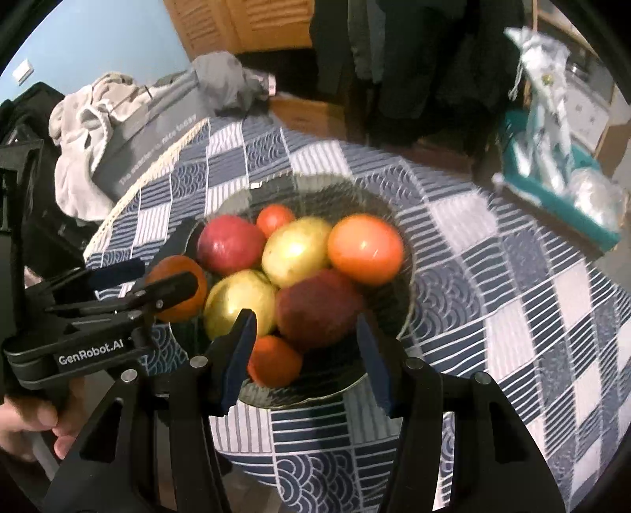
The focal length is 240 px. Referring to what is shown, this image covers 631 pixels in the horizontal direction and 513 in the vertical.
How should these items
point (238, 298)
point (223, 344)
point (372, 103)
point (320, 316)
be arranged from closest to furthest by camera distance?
1. point (223, 344)
2. point (320, 316)
3. point (238, 298)
4. point (372, 103)

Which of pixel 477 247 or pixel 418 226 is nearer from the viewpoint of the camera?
pixel 477 247

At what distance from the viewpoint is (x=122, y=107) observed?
34.5 cm

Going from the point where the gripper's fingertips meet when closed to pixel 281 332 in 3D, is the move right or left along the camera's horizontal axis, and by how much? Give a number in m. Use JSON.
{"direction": "left", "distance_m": 0.020}

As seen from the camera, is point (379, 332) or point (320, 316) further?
point (320, 316)

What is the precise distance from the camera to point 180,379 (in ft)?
0.214

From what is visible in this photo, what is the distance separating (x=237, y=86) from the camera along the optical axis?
599 millimetres

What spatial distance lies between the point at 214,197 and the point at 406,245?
290 millimetres

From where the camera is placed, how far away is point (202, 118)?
0.473 m

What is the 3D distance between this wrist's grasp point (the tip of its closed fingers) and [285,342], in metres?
0.069

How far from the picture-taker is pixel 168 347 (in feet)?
0.766

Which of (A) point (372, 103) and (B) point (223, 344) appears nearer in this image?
(B) point (223, 344)

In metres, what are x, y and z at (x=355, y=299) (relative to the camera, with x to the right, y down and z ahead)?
(0.038, 0.033, 0.180)

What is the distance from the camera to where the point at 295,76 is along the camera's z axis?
74.2 centimetres

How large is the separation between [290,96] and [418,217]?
2.496 ft

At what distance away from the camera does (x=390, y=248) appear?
18.2 centimetres

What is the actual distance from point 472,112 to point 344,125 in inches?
16.22

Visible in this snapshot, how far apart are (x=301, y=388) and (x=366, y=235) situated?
0.145 m

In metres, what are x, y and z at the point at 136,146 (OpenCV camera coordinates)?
(-0.359, -0.232, 0.388)

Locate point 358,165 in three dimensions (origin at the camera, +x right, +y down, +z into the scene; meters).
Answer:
(0.071, -0.119, 0.304)

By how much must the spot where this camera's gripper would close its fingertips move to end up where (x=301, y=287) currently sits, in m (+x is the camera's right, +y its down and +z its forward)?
(-0.004, -0.012, 0.056)

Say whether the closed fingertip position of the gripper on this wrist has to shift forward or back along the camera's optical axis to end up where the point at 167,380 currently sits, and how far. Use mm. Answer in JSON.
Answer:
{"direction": "back", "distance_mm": 61}

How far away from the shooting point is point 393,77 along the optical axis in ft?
1.195

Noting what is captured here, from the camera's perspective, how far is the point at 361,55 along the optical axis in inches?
15.24

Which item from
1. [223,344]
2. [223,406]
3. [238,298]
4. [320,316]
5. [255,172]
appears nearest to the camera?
[223,406]

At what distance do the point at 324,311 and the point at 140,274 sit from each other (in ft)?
0.536

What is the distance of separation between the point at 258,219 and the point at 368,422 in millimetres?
232
